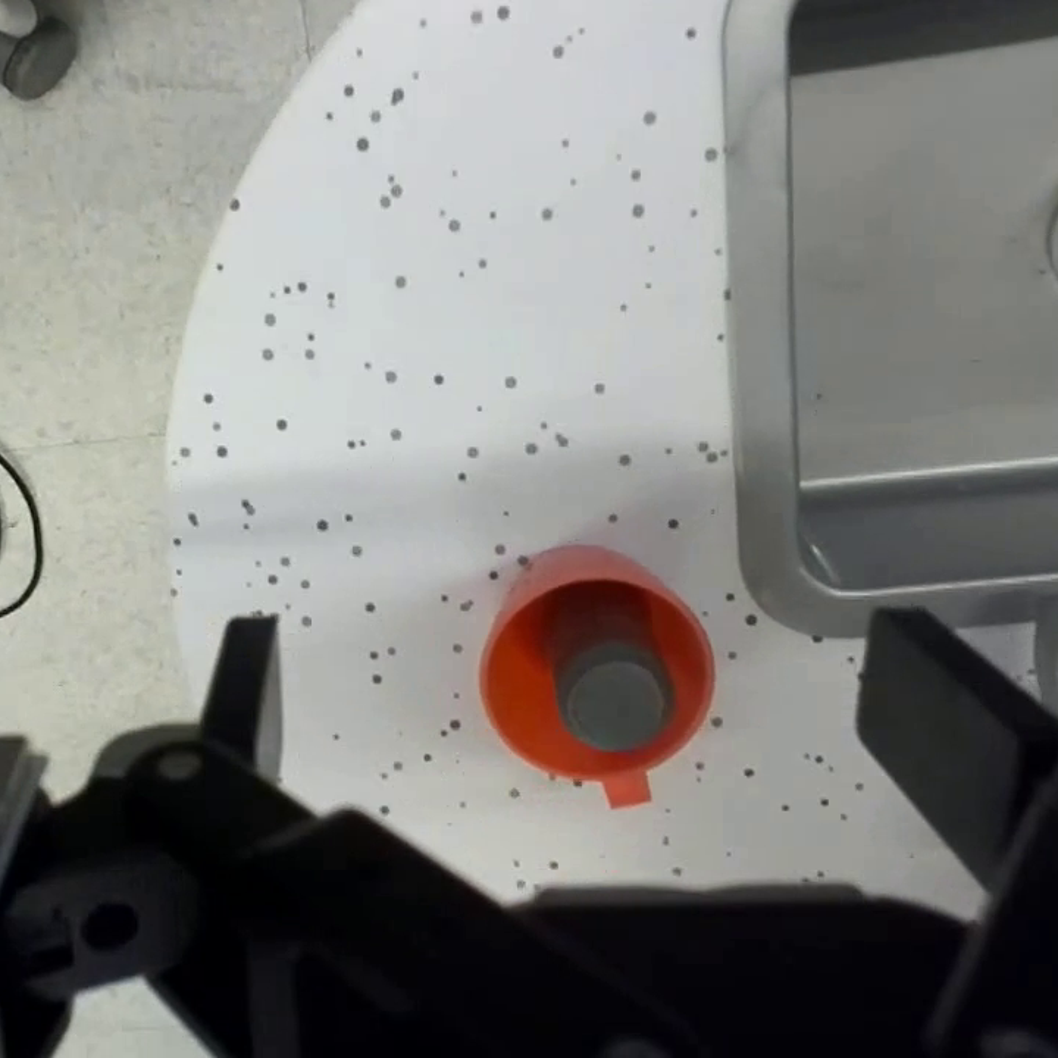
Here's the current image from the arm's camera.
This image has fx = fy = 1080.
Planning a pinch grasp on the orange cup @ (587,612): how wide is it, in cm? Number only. 5.9
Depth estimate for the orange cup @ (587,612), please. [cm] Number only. 26.9
